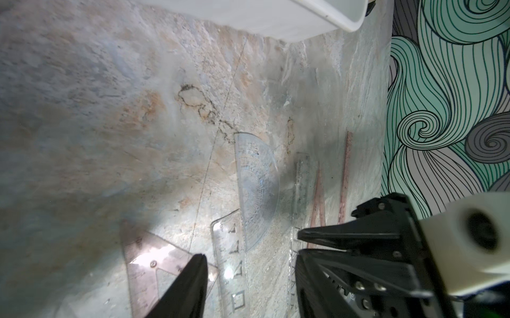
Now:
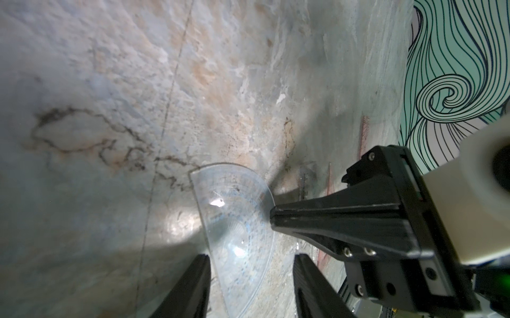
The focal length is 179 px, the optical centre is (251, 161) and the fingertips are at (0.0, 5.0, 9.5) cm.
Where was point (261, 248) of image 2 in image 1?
[268, 203]
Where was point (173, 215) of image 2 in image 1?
[223, 156]
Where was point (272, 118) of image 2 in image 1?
[280, 115]
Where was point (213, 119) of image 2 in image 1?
[248, 106]
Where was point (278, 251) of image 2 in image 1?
[279, 212]
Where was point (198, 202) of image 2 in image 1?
[236, 153]
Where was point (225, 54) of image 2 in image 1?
[257, 71]
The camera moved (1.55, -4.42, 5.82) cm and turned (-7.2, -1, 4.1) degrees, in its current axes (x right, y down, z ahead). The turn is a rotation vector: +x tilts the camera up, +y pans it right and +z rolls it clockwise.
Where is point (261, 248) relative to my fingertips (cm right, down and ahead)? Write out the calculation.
Same point in image 1: (268, 203)
Lens distortion: small
With the camera's turn undone = (268, 203) rotated by (7.2, 1, -4.1) degrees = (273, 179)
Parallax in y = 179 - 248 = -69 px
Pixels from centre = 179 - 161 = 18 px
Depth = (focal length * move down - pixels from centre * move ahead) / parallax = (179 * (-4.42) - 18 * 5.82) / (-69) = (-791.18 - 104.76) / (-69) = -895.94 / (-69) = 13.0 cm
Right of the camera: about 0.7 cm
Down from the camera: about 5.9 cm
From the fingertips = (right, down, depth) - fingertips = (0.7, 5.9, 13.0) - (0.0, 5.0, 9.5) = (0.7, 0.9, 3.5) cm
Would closing now pinch that exact spot? no
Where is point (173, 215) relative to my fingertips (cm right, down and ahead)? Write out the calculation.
Same point in image 1: (223, 156)
Lens distortion: small
With the camera's turn undone = (223, 156) rotated by (7.2, 1, -4.1) degrees = (225, 135)
Parallax in y = 135 - 215 = -80 px
Pixels from centre = 135 - 161 = -26 px
Depth = (focal length * move down - pixels from centre * move ahead) / parallax = (179 * (-4.42) - (-26) * 5.82) / (-80) = (-791.18 - (-151.32)) / (-80) = -639.86 / (-80) = 8.0 cm
Right of the camera: about -3.5 cm
Down from the camera: about 2.2 cm
From the fingertips = (right, down, depth) - fingertips = (-3.5, 2.2, 8.0) - (0.0, 5.0, 9.5) = (-3.5, -2.8, -1.5) cm
Would closing now pinch that exact spot? no
